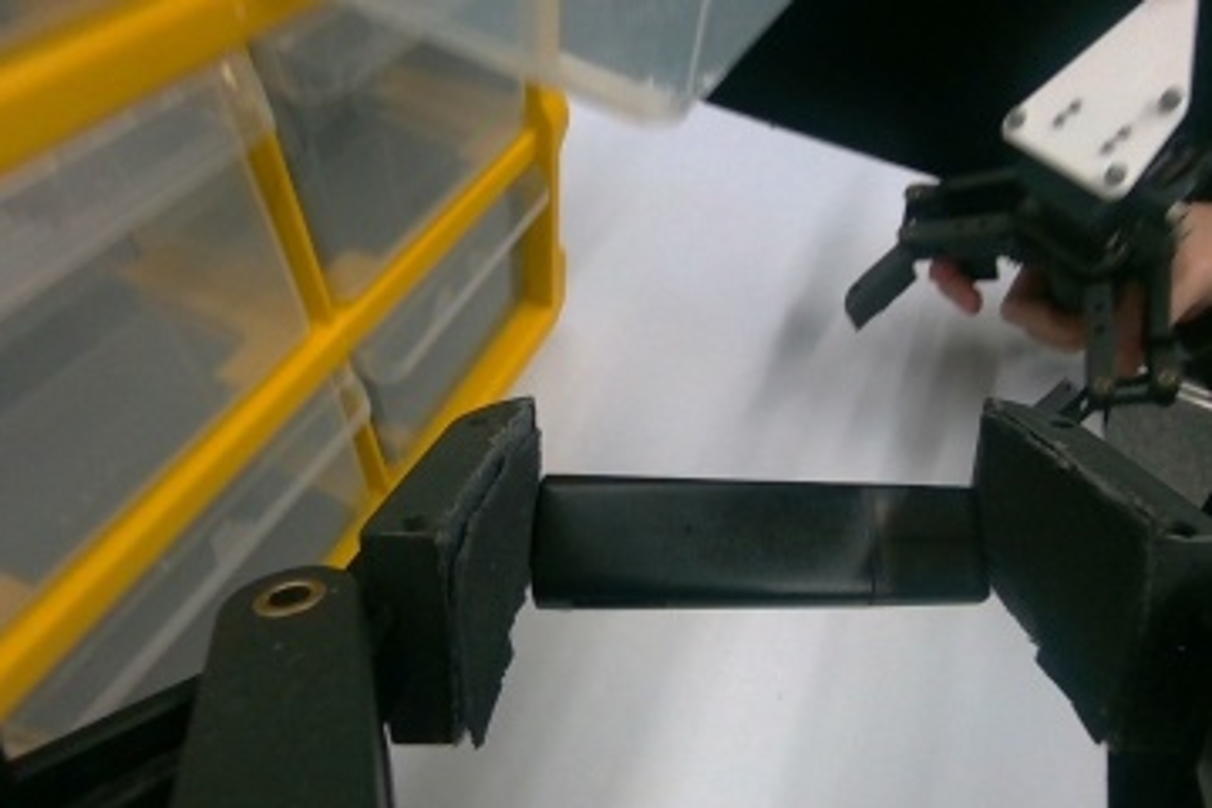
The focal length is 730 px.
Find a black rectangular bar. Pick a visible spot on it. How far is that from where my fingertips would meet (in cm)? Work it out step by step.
Where the fingertips would meet: pixel (760, 446), depth ≈ 11.2 cm
Black rectangular bar: pixel (738, 543), depth ≈ 8.3 cm
Ahead = object depth − fingertip depth = 8.3 − 11.2 = -2.9 cm
Right of the fingertips ≈ -0.5 cm
Down from the fingertips ≈ 0.9 cm
Straight-line distance = √(ahead² + right² + down²) = √((-2.9)² + (-0.5)² + 0.9²) = 3.1 cm
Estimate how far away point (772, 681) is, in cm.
28.7
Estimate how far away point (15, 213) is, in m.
0.12
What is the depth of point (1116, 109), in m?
0.26
